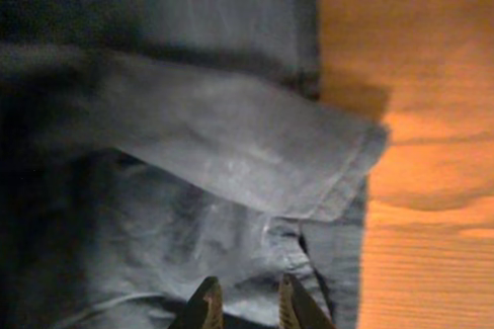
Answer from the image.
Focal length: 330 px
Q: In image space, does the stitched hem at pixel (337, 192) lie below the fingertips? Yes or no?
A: No.
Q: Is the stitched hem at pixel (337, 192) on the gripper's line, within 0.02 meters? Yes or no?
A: no
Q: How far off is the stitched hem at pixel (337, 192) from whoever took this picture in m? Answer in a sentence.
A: The distance from the camera to the stitched hem at pixel (337, 192) is 0.178 meters.
